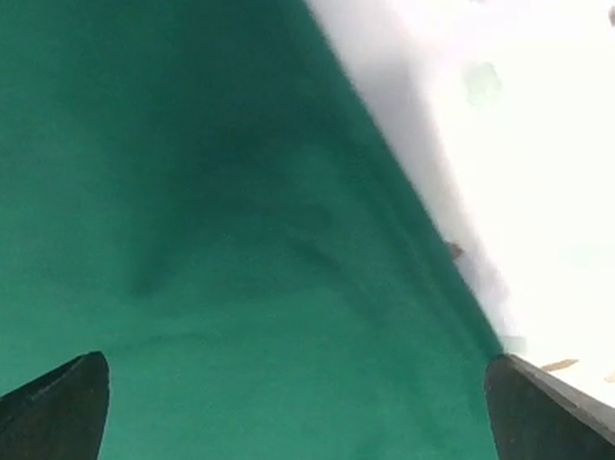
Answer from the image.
Lateral offset direction of the dark green cloth drape at pixel (59,123) relative to the TCP: left or right? Answer in JSON.
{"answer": "left"}

From the camera, how far is the dark green cloth drape at pixel (59,123), in cm? Answer in JSON.
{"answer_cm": 11.4}

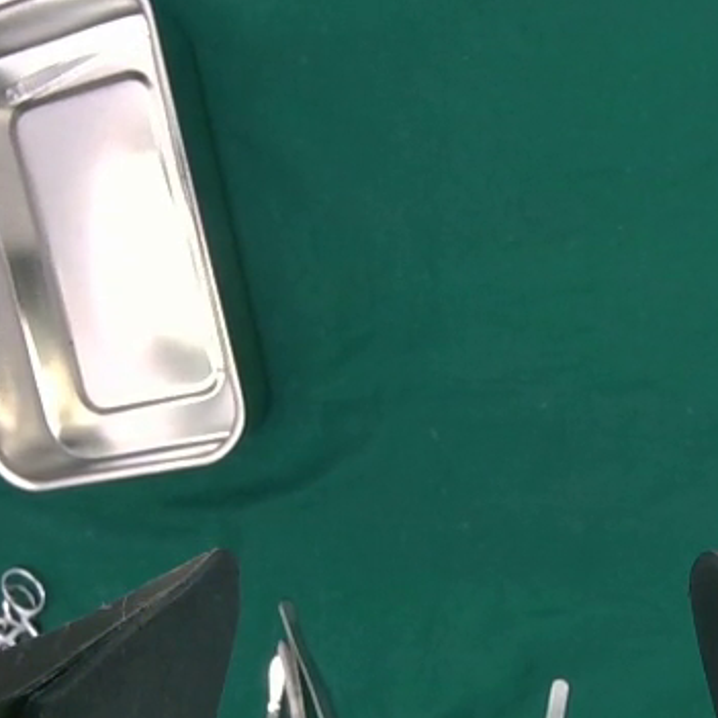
Lateral offset direction of the dark green cloth drape at pixel (532,197) relative to the TCP: left or right? Answer in JSON.
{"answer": "right"}

From the camera, how far is the tray at pixel (56,211), in cm? Answer in JSON.
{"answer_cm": 44.6}

